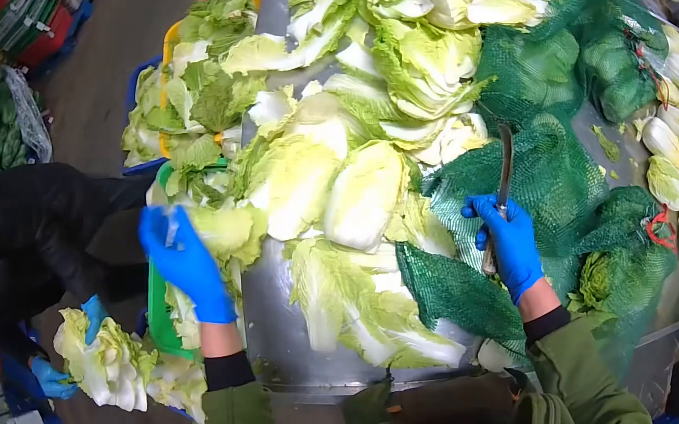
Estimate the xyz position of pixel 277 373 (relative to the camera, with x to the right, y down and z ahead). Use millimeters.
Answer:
(-132, 322, 578)

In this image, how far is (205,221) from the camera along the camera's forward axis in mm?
582

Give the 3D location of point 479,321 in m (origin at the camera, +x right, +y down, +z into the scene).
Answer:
(0.244, 0.193, 0.498)

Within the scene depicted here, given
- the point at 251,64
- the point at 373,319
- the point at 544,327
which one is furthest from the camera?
the point at 251,64

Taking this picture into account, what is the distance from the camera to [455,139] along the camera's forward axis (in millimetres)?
593

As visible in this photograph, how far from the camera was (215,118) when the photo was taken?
0.773 m

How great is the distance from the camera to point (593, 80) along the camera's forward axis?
54.3 centimetres

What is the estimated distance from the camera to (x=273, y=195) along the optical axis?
1.913 feet

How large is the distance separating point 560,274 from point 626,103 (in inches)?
18.11

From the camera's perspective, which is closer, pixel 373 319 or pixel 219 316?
pixel 219 316

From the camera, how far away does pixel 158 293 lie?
2.741 ft

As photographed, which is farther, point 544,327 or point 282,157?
point 282,157

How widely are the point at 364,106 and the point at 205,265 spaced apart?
1.352 ft

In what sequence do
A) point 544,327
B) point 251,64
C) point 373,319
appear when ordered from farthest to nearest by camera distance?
point 251,64, point 373,319, point 544,327

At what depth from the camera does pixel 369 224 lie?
0.512 meters

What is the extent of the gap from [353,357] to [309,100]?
0.485m

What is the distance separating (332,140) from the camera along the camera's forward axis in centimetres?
62.3

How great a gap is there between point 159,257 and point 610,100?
0.946 meters

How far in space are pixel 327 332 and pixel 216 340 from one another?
24.7 cm

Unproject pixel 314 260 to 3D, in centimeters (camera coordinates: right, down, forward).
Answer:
(-4.5, 8.5, 56.3)

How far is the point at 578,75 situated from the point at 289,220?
0.758m

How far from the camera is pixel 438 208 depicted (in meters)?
0.585

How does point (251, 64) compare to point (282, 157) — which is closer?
point (282, 157)
